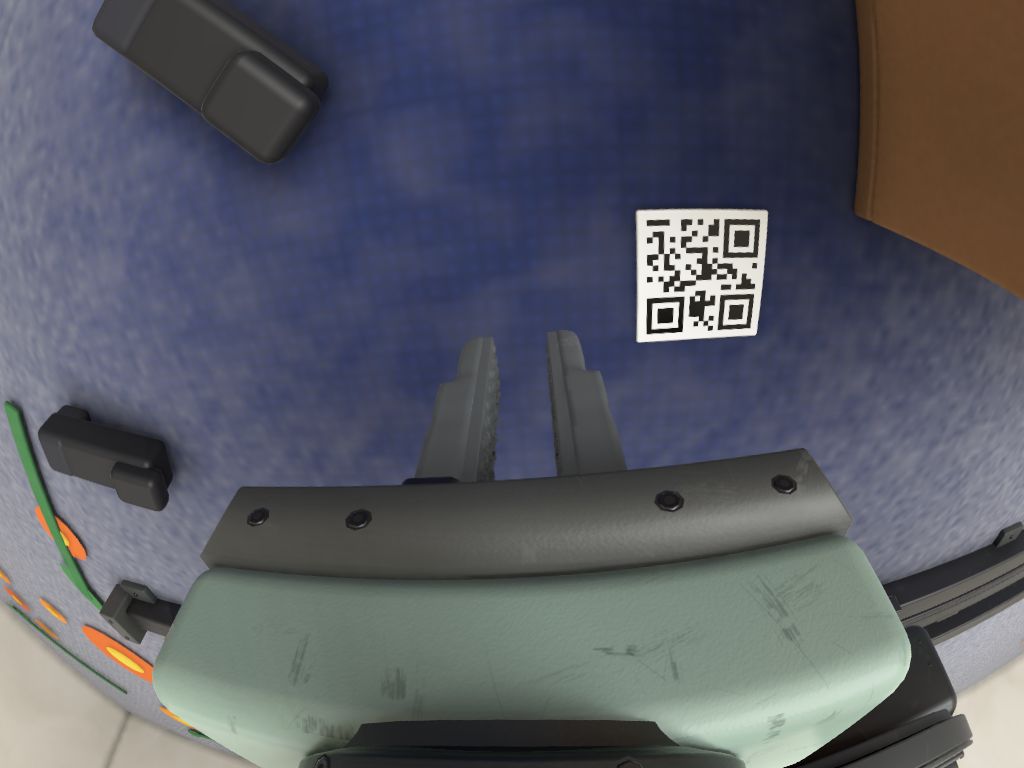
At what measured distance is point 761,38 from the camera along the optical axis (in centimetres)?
16.6

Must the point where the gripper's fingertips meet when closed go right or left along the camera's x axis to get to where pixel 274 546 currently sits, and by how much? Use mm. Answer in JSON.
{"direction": "left", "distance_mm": 43}

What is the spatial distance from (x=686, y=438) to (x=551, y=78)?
23.0 cm

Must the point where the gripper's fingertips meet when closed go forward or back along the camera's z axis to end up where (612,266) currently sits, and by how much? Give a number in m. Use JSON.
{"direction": "forward", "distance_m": 0.073}

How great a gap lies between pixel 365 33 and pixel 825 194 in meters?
0.256

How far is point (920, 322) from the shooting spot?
0.239 meters

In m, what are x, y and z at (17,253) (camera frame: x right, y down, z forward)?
(-0.419, -0.111, 0.225)

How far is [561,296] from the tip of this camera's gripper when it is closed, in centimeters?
9.4

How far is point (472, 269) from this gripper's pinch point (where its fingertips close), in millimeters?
95

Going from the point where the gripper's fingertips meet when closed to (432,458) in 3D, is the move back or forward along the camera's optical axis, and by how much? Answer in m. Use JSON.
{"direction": "back", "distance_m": 0.059}

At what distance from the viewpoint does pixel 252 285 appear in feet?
0.807

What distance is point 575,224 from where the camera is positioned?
226mm

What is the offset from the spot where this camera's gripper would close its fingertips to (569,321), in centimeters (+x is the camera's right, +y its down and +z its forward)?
(2.8, -2.6, 9.0)

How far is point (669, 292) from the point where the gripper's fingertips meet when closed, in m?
0.118

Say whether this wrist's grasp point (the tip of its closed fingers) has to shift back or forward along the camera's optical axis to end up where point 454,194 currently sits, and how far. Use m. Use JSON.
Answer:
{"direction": "forward", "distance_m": 0.056}

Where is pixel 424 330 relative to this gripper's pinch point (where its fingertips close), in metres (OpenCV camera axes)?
(-0.053, -0.021, 0.096)

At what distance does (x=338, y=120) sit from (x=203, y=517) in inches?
14.45

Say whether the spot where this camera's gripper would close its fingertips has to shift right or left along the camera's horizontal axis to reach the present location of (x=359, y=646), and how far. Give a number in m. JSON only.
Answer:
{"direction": "left", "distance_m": 0.023}

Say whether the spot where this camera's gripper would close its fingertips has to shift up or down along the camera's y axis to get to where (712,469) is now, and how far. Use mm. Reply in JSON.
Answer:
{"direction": "down", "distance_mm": 23}

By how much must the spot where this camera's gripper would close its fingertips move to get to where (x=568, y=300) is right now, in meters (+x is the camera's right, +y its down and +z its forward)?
(0.027, -0.036, 0.084)
